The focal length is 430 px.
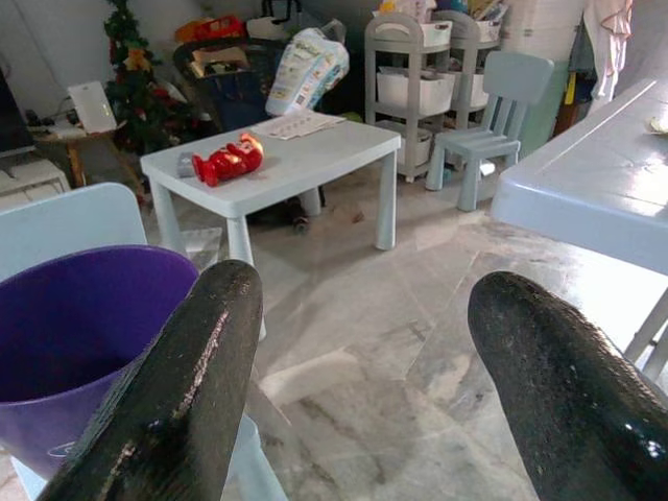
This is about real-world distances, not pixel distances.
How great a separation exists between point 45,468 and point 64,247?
332 millimetres

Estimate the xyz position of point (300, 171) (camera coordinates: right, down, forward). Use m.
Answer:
(-0.105, -0.208, 1.160)

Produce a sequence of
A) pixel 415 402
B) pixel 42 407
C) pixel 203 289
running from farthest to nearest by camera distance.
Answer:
pixel 415 402 > pixel 42 407 > pixel 203 289

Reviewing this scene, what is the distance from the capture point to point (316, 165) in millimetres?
1195

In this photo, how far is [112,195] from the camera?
2.281 ft

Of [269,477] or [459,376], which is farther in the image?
[459,376]

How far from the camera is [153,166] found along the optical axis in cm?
122.5

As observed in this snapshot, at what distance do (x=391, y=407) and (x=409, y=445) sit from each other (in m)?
0.103

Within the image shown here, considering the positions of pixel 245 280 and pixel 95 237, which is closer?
pixel 245 280

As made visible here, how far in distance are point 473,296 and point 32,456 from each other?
1.717ft

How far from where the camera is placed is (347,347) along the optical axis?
121.1 centimetres

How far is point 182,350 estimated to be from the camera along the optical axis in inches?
2.58

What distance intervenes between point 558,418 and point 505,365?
0.019 meters

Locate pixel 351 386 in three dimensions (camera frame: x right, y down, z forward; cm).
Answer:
(3.2, 35.7, 109.4)

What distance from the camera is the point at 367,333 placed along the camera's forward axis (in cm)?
125.3

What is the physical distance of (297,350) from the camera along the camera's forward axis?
3.958 ft

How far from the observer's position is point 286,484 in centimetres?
89.2

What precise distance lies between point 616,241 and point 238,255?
2.890 ft

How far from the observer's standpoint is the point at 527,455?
7.9 centimetres

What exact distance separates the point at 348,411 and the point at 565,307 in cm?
102.8

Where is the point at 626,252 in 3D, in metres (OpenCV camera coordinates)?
(0.230, 0.003, 0.339)

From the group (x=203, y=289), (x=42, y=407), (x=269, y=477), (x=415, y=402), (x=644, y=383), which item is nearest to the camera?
(x=644, y=383)

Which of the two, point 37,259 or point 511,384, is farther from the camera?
point 37,259
